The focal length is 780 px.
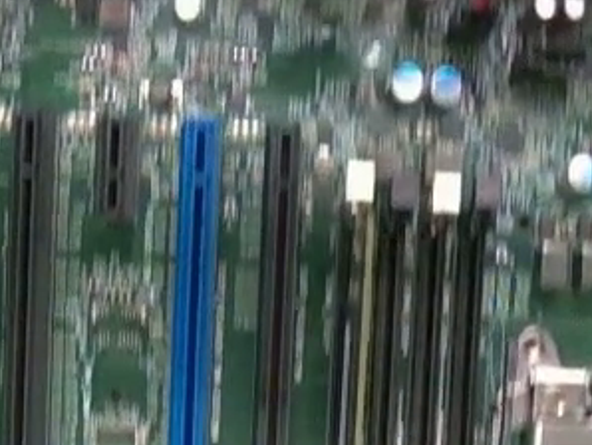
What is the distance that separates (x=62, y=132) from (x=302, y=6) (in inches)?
2.69

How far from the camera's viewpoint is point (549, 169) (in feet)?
0.662

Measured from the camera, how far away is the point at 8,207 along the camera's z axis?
198 millimetres

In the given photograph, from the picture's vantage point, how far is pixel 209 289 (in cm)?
19.7

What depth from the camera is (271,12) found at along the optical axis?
0.201m

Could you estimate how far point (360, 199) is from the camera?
18.3 cm

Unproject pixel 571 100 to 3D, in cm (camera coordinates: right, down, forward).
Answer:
(7.2, -3.2, 20.2)

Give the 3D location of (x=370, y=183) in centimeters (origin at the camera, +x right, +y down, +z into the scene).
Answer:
(1.7, -0.9, 18.2)

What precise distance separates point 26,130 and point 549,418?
5.88 inches

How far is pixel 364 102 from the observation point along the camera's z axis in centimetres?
20.1

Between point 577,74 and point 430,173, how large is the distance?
48 millimetres

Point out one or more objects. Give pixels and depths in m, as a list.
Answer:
- motherboard [293, 66]: 0.201 m

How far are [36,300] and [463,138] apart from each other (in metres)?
0.116

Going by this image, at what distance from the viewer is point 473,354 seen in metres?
0.199

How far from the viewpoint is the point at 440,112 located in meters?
0.202
